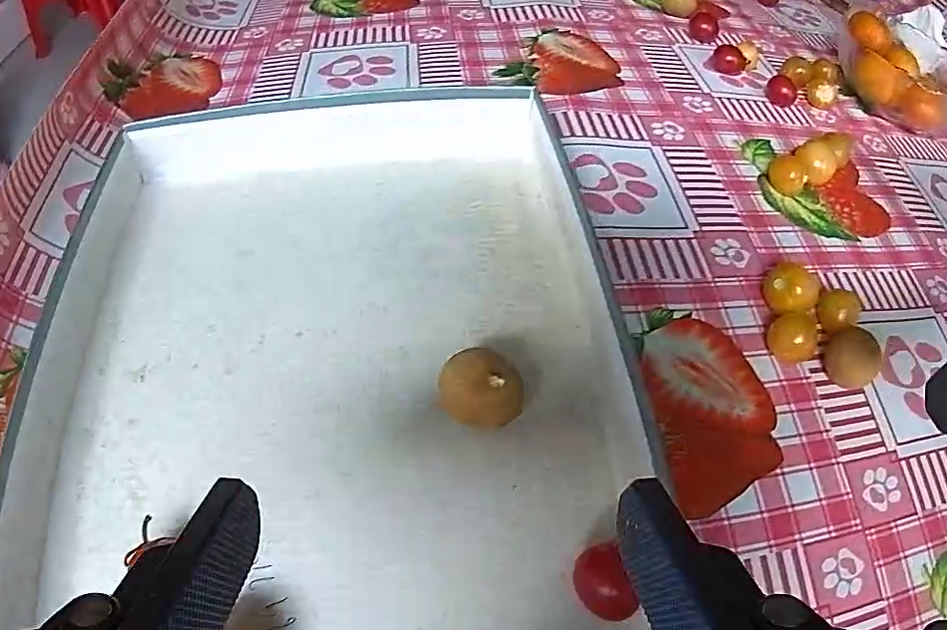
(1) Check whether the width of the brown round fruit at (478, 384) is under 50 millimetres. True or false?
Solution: true
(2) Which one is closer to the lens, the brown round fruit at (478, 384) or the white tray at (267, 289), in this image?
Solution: Going with the brown round fruit.
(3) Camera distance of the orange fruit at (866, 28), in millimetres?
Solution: Maybe 327 millimetres.
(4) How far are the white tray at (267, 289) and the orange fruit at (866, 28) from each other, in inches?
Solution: It's about 17.2 inches.
